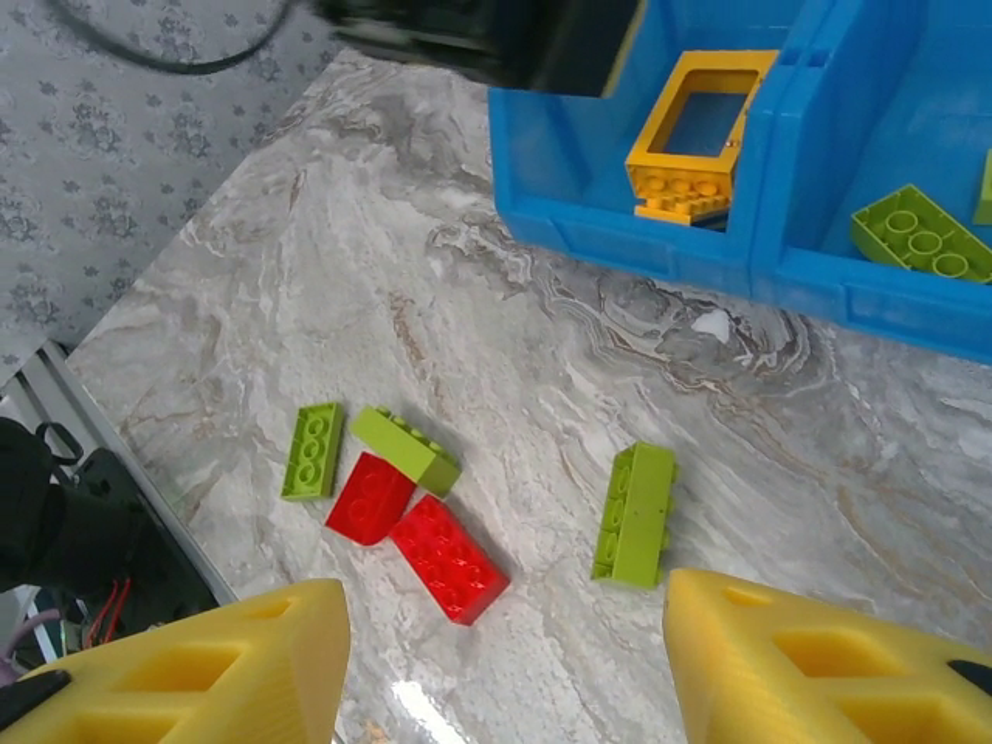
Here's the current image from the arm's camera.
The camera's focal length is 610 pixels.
If the bright blue three-compartment plastic bin at (x=873, y=104) swapped spots with whatever lies at the centre of the frame, would the centre item head left or right? right
Sharing only one half of the picture, right or left, which half would mostly show the bright blue three-compartment plastic bin at (x=873, y=104)? right
If the arm adds an item to the left end of the row formed by the longer lime brick at (x=631, y=543) and the lime green brick at (x=391, y=437), which one does it go next to, the lime green brick at (x=391, y=437) or the longer lime brick at (x=631, y=543)? the lime green brick
